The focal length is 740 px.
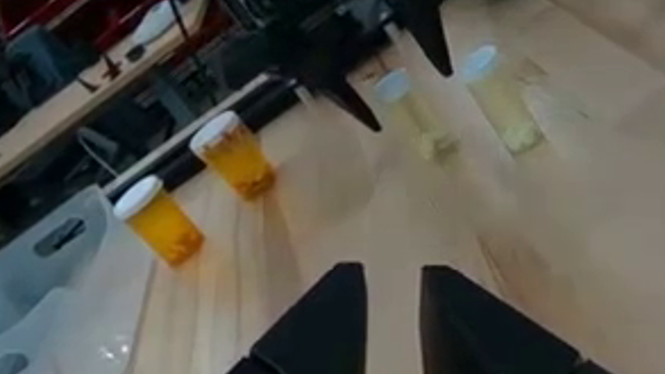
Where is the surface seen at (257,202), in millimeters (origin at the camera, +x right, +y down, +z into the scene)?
(-63, 13, 615)

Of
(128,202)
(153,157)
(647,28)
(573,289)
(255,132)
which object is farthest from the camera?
(153,157)

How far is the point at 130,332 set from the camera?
56.5 cm

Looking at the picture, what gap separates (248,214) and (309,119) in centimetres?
13.3

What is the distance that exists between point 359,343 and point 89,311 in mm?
486

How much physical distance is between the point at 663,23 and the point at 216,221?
382 mm

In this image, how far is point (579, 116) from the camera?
421 millimetres

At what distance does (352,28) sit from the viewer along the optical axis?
2.412ft

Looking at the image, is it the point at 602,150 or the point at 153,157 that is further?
the point at 153,157

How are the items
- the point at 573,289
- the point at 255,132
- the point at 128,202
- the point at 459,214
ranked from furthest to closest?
the point at 255,132 > the point at 128,202 > the point at 459,214 > the point at 573,289

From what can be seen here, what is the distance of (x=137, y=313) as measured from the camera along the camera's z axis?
23.13 inches

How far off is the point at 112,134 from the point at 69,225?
255.3 centimetres

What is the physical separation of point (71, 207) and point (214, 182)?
13.5 cm

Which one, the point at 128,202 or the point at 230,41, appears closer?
the point at 230,41

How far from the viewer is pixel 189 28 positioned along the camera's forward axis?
2.225 metres

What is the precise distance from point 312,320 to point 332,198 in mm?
449

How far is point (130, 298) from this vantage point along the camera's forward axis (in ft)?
1.939

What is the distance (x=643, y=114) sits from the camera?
1.270 ft

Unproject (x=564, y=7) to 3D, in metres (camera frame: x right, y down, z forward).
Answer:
(0.173, -0.134, 0.546)

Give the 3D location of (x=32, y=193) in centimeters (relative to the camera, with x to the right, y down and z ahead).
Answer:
(-143.5, 3.2, 352.3)

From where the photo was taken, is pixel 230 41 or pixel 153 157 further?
pixel 153 157

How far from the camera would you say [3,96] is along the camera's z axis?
3414 mm

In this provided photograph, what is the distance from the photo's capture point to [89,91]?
2.373 metres
